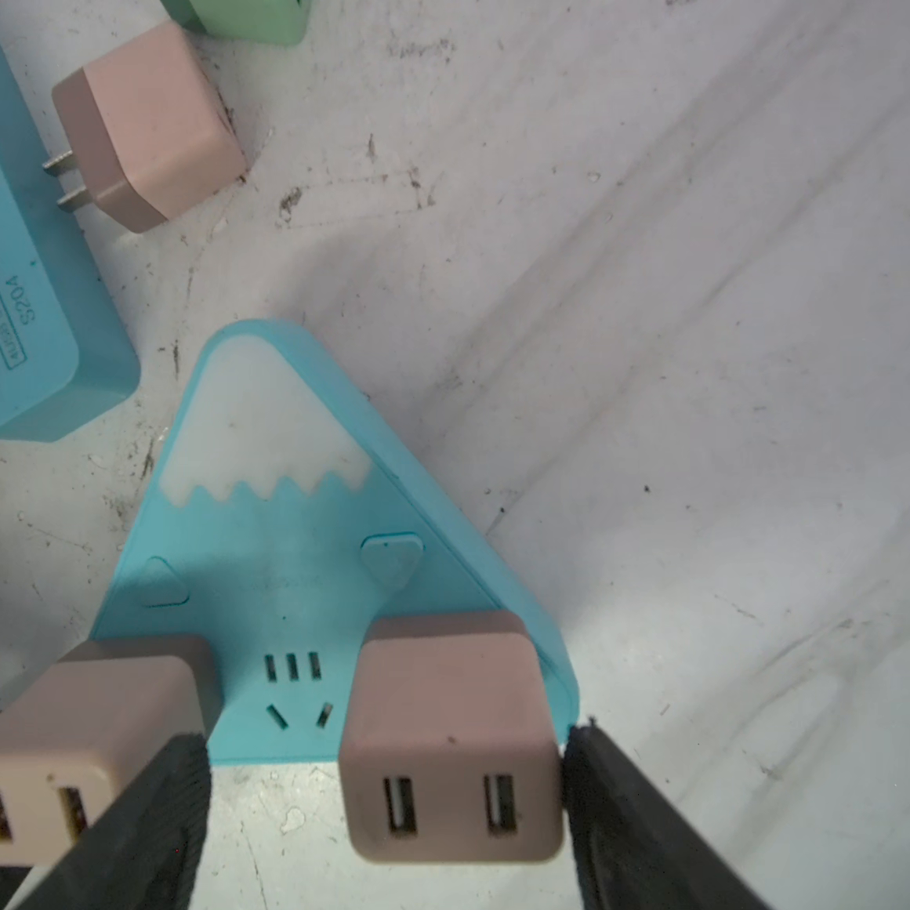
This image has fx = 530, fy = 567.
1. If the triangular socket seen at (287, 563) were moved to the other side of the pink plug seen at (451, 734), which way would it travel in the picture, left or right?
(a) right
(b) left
(a)
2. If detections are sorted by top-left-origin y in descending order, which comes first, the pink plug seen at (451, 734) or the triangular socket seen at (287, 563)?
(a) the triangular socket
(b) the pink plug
(b)
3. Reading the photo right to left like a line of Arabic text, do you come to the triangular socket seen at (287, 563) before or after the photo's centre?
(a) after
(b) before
(a)
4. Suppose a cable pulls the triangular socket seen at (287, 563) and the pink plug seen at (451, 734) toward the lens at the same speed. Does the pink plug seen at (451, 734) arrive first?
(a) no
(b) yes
(b)
